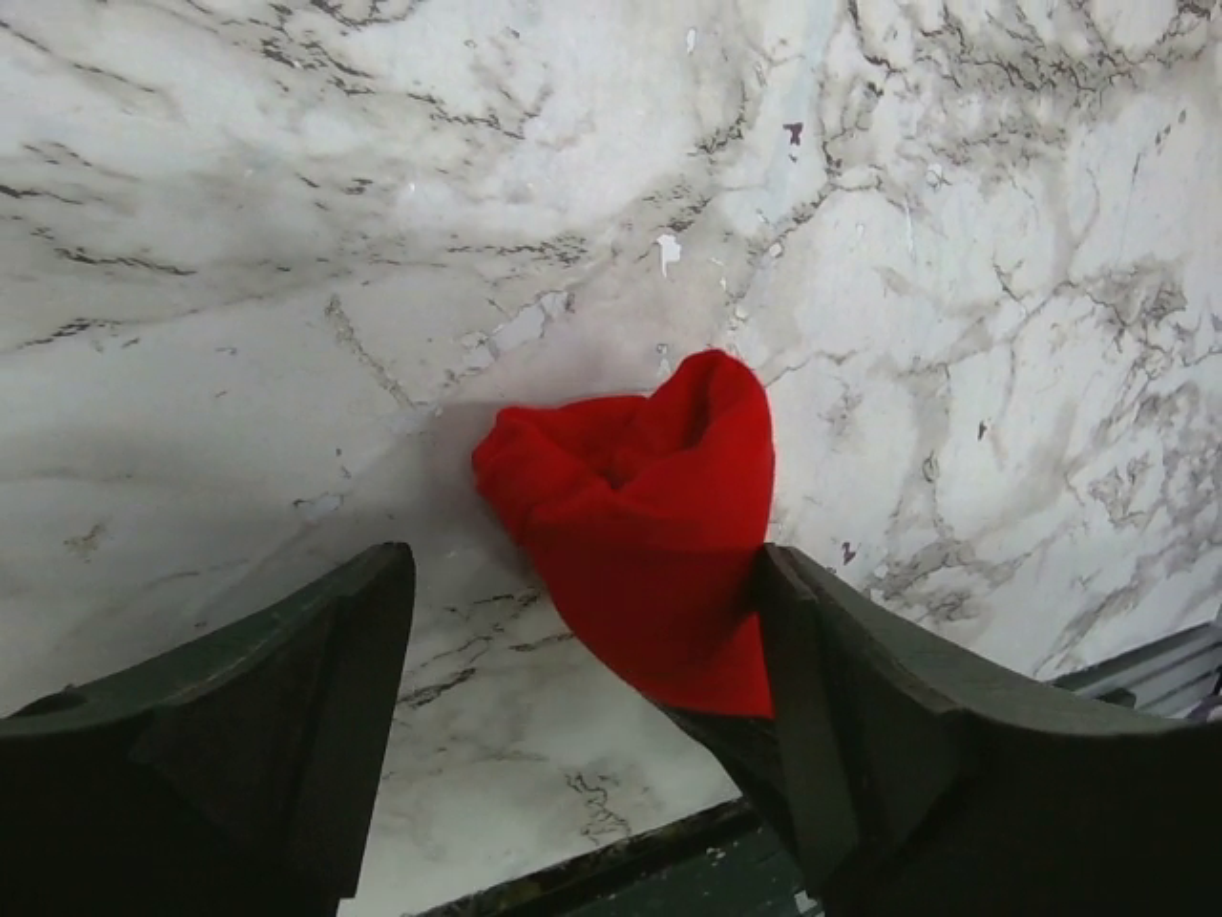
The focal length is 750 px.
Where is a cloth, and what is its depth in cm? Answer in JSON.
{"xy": [634, 497], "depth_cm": 13.9}
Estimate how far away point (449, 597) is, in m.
0.169
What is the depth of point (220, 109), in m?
0.116
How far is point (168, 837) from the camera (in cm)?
6.8
